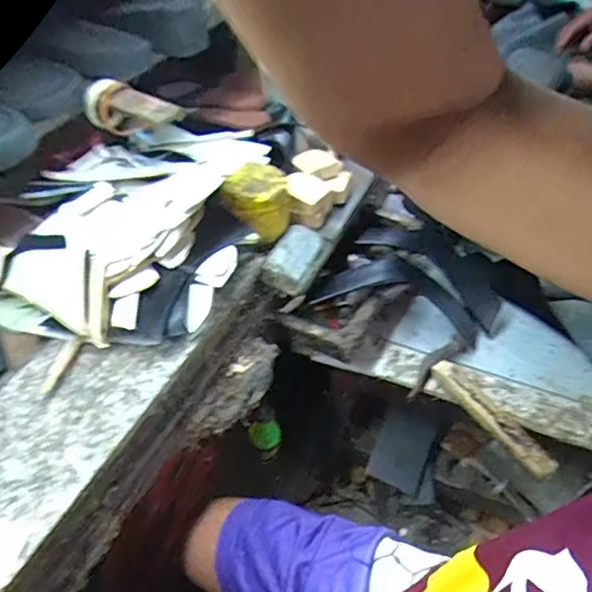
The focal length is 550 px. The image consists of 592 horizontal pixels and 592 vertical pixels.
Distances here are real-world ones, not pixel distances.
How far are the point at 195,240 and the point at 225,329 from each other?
12.9 centimetres

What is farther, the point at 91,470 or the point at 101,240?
the point at 101,240

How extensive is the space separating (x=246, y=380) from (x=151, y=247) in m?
0.210

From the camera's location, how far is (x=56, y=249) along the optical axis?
637 mm

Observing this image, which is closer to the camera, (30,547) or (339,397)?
(30,547)

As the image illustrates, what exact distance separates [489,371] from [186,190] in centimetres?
51.7

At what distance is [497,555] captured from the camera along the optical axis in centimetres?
36.1

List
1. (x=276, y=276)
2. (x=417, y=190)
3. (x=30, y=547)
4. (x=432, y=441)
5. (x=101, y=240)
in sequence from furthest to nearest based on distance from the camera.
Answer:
(x=432, y=441), (x=276, y=276), (x=101, y=240), (x=30, y=547), (x=417, y=190)

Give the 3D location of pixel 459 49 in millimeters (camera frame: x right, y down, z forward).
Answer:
(80, -120, 265)

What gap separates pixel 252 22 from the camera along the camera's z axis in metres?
0.229

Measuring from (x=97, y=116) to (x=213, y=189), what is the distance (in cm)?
17.4

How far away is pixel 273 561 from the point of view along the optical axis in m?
0.650

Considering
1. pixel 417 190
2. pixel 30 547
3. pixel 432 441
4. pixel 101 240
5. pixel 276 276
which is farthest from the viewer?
pixel 432 441

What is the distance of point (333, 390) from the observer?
1093 millimetres

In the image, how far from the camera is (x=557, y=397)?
2.620 feet

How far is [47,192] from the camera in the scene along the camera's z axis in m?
0.684

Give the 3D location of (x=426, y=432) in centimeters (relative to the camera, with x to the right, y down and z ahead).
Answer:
(25.1, 26.2, 104.8)

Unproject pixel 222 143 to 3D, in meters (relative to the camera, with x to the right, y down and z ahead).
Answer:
(-0.113, -0.234, 0.837)

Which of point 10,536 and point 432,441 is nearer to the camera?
point 10,536

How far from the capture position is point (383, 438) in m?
1.058

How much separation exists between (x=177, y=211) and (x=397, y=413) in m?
0.629

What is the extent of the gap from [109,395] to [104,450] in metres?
0.063

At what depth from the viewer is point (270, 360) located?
0.740m
